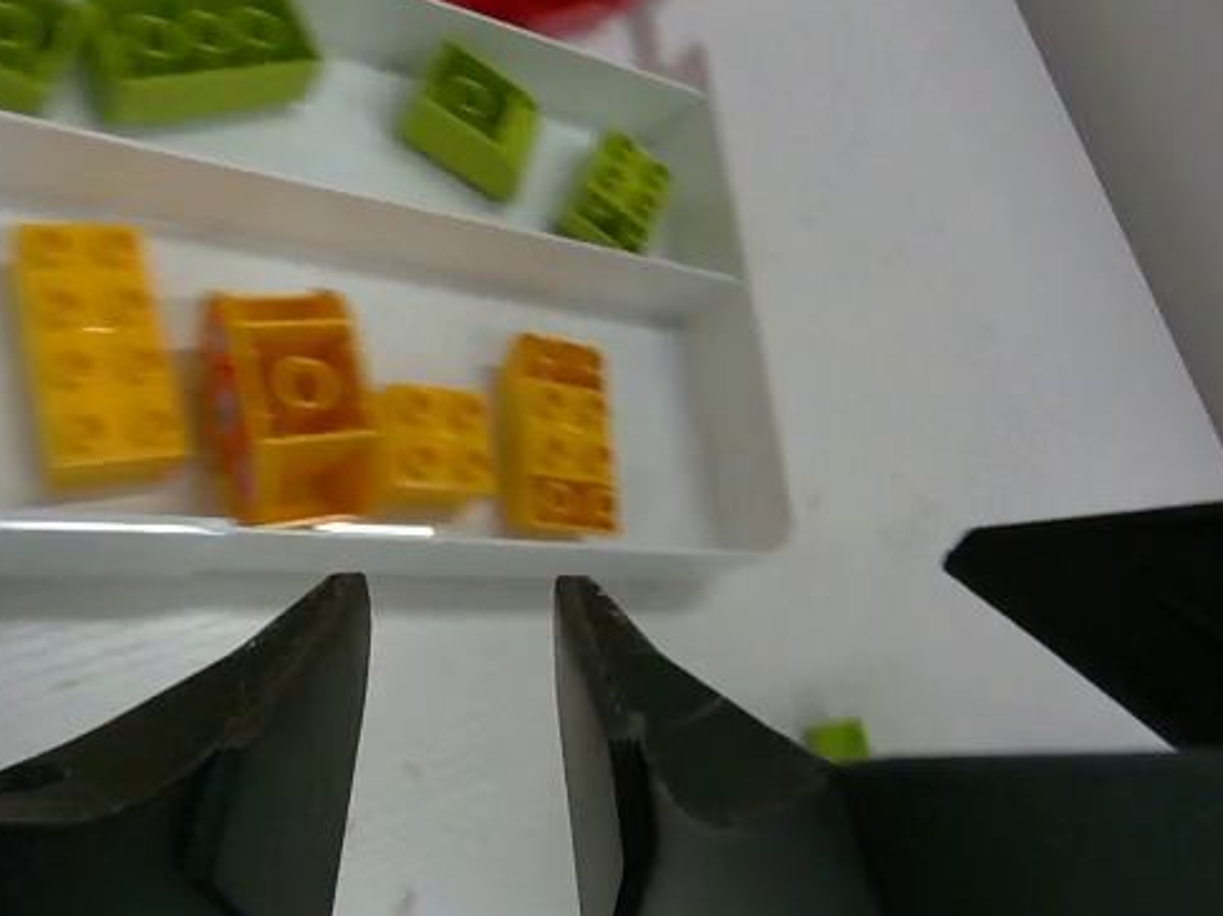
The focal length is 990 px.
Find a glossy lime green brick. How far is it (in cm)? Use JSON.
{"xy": [470, 119], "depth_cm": 32.4}
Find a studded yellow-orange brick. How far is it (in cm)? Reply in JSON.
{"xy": [99, 374], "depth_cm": 23.7}
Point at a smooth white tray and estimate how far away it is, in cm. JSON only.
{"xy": [301, 198], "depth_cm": 27.5}
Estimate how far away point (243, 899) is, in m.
0.079
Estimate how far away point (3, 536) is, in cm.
20.6
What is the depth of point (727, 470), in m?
0.342
